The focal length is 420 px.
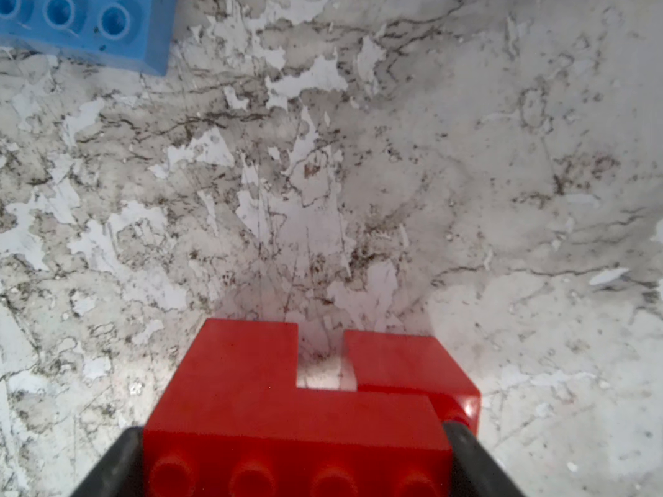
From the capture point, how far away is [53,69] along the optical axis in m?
0.13

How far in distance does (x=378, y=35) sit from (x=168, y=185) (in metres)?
0.08

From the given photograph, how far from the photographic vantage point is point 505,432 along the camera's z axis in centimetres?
15.7

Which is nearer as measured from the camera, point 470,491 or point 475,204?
point 470,491

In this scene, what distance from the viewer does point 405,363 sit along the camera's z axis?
0.407 feet

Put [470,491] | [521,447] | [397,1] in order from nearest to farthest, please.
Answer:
[470,491]
[397,1]
[521,447]

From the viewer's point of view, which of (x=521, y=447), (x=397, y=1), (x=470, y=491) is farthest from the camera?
(x=521, y=447)

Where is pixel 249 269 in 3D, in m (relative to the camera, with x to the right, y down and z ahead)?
(-0.029, 0.006, 0.143)

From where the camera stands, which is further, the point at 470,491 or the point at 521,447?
the point at 521,447

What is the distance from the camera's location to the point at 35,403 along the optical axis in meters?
0.14

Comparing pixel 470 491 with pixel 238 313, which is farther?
pixel 238 313

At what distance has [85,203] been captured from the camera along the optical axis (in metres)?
0.14

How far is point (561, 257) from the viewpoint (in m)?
0.15

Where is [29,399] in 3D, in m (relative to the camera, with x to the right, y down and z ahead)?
(-0.110, 0.051, 0.143)

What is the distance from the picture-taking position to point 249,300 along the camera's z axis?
0.14m

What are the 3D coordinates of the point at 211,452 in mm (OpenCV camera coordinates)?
(-22, 34, 75)

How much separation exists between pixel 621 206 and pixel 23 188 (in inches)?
7.93

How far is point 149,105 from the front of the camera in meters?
0.13

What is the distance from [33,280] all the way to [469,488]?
0.474 ft

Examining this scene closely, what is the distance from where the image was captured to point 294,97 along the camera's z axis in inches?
5.34

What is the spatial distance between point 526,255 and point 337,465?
0.10 meters

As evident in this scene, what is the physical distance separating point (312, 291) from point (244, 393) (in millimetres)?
57

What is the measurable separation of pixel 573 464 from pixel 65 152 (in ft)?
0.66
